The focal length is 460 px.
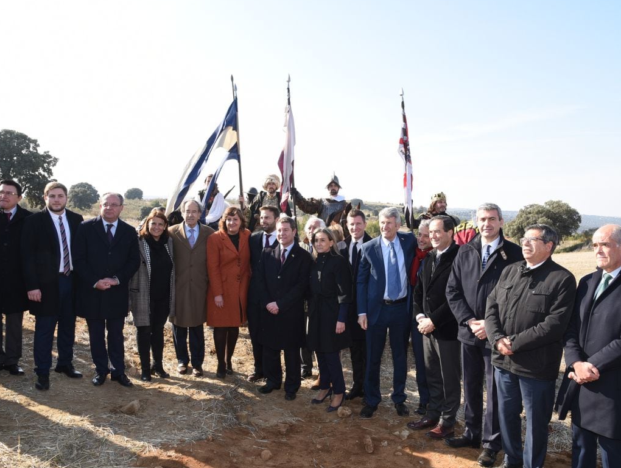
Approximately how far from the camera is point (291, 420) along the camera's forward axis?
16.9ft

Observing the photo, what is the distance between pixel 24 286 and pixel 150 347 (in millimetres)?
1692

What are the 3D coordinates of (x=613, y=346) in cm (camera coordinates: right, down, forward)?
(214, 79, 329)

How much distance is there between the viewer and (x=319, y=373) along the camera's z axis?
5793 millimetres

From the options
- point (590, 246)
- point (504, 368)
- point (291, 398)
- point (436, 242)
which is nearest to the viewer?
point (504, 368)

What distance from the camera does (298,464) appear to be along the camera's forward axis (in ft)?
14.0

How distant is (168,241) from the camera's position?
6.03m

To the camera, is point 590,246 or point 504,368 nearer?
point 504,368

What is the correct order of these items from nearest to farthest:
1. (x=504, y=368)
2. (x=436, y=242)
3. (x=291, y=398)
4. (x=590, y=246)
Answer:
(x=504, y=368)
(x=436, y=242)
(x=291, y=398)
(x=590, y=246)

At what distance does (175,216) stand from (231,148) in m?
1.64

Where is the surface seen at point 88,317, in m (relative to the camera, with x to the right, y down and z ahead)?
(-2.62, 0.98, 5.49)

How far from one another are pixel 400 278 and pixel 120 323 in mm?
3435

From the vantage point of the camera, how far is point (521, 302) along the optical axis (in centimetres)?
377

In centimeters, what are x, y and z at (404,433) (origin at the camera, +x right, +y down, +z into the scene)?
(97, 206, 483)

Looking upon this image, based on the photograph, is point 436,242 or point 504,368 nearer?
point 504,368

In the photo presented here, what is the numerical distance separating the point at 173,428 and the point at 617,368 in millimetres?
4008

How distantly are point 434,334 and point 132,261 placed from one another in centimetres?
361

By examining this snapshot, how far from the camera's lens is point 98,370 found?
5.73 metres

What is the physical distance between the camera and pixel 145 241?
5823mm

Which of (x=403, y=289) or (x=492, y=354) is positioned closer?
(x=492, y=354)

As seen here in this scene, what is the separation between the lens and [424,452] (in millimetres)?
4498

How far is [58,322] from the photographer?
18.8ft

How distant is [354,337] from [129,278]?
280 centimetres
